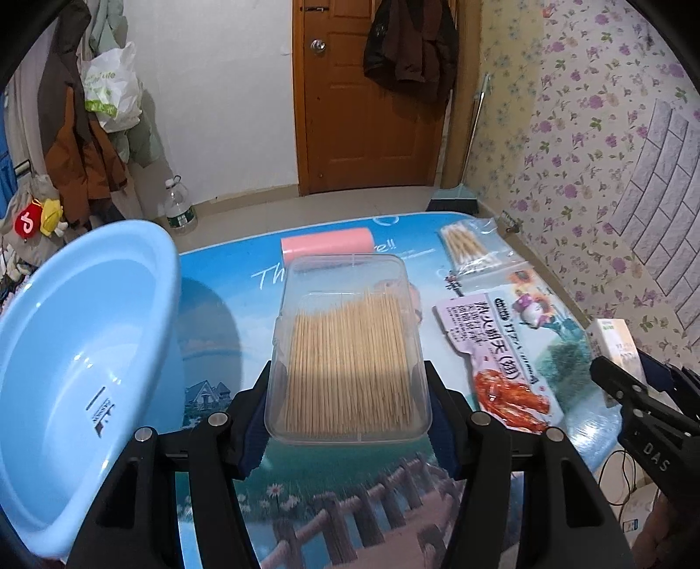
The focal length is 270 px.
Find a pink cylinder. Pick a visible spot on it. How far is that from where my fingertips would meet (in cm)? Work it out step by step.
Where the fingertips would meet: at (348, 366), depth: about 13.1 cm
Pink cylinder: at (346, 241), depth: about 24.8 cm
Forward = object depth - fingertip depth = 24.8 - 13.1 = 11.7 cm
Right of the fingertips: about -0.3 cm
Down from the fingertips: about -8.6 cm
Straight-line distance = sqrt(forward^2 + right^2 + down^2) = sqrt(11.7^2 + (-0.3)^2 + (-8.6)^2) = 14.5 cm
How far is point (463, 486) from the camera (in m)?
0.123
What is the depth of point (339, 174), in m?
1.468
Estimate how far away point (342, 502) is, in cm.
12.0
